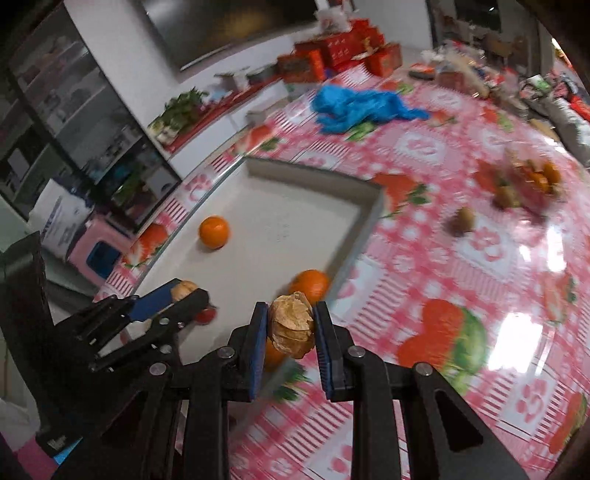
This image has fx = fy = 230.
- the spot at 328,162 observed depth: 30 centimeters.
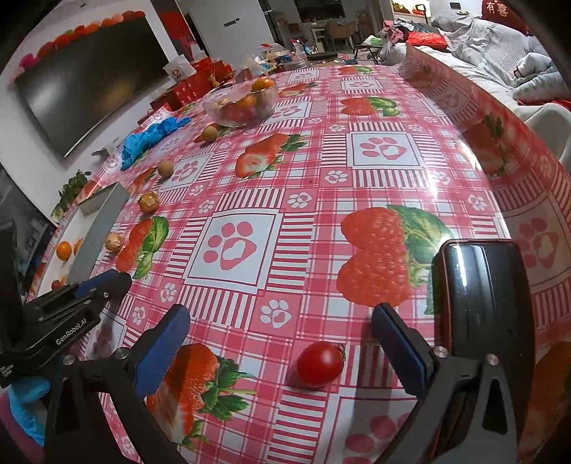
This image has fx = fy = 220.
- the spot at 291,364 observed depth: 11 centimeters.
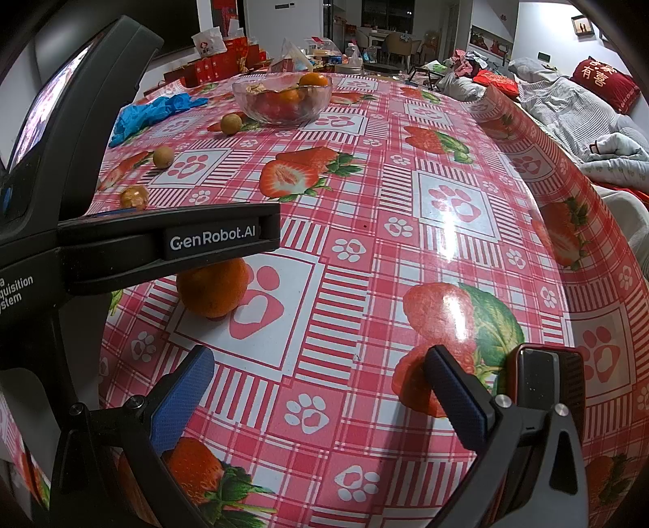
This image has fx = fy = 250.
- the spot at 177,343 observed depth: 12 centimeters.
